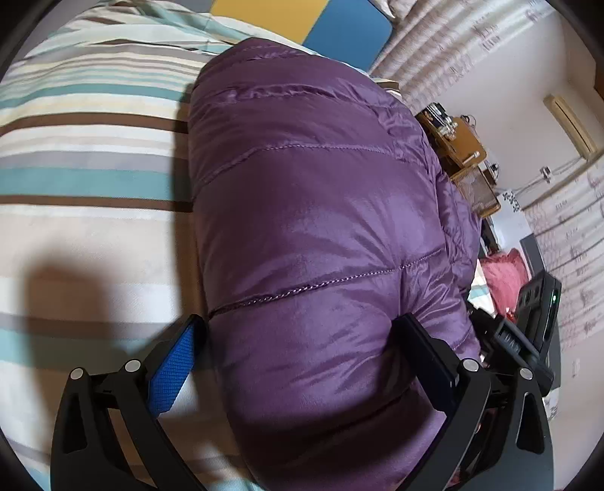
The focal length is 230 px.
Operator: what depth is the spot at pixel (142, 286) at
Tell me briefly.
Robot: About 10 cm.
Operator: Give me the depth of the spot at pixel (228, 147). Tell me briefly.
Robot: About 11 cm from the camera.
Operator: Could you check if the spot at pixel (136, 96) is closer to the camera than 9 cm?
Robot: no
Operator: From the camera's point of view, is the spot at pixel (207, 68) or the spot at pixel (231, 267) farther away? Tell me briefly.
Robot: The spot at pixel (207, 68), it's more distant.
Operator: What's the camera's distance to the spot at pixel (212, 124)? Tell me briefly.
Robot: Looks like 12 cm.
Operator: How far off is the spot at pixel (445, 146) from whoever took this picture? Tell me briefly.
Robot: I'd estimate 121 cm.
Operator: Find the real distance, not the image one, between the spot at pixel (142, 286) and the spot at pixel (136, 96). Tell me briefly.
Robot: About 17 cm.
